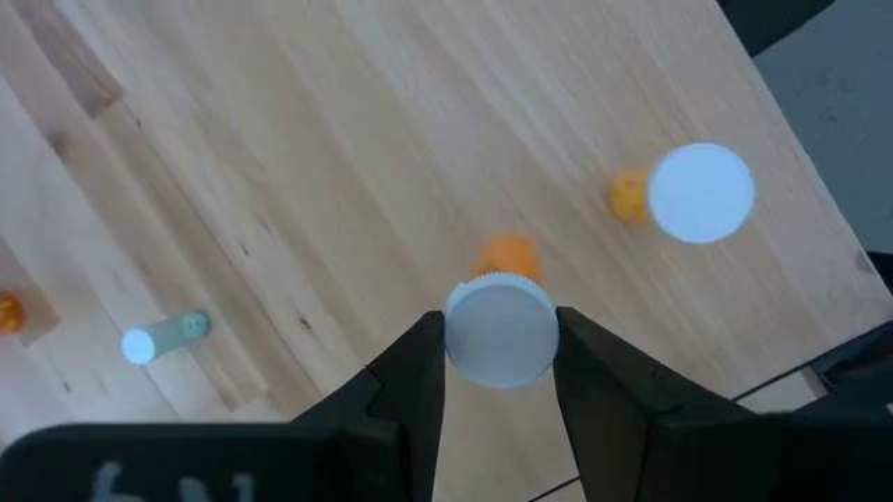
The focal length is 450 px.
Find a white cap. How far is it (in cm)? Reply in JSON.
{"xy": [500, 308], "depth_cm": 10.1}
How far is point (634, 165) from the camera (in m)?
0.174
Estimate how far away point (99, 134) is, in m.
0.361
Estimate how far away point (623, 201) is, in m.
0.165
